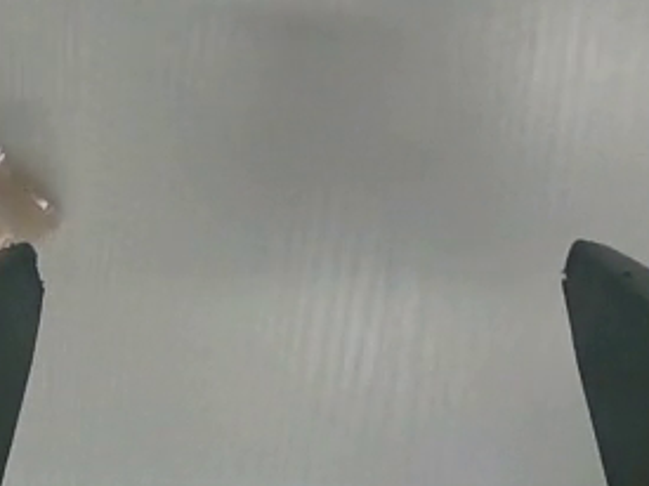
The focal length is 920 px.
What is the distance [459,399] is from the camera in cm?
30.9

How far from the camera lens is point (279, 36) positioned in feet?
0.93

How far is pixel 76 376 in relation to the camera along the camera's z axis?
31.8 centimetres

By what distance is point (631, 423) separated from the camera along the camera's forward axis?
12.3 cm

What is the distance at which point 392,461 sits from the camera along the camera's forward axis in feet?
1.04

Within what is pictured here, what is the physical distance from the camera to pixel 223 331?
310mm

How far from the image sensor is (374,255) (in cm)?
29.9

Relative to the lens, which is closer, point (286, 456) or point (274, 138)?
point (274, 138)

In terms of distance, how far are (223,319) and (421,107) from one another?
96mm

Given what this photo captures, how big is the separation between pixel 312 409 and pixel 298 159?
85 millimetres

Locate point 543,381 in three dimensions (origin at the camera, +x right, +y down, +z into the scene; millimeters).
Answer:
(71, 44, 305)

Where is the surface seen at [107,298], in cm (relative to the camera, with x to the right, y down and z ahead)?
(-7.3, 1.8, 31.0)

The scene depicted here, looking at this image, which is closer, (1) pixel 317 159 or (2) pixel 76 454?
(1) pixel 317 159

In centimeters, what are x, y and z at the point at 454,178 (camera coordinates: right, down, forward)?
(4.1, -2.1, 29.1)

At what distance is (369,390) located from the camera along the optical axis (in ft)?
1.02

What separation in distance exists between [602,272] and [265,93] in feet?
0.57

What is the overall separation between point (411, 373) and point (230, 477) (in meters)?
0.07

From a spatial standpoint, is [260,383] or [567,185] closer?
[567,185]

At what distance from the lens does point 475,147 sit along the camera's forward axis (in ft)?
0.94

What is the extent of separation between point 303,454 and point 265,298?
2.20 inches

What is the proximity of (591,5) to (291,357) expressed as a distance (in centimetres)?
14.7
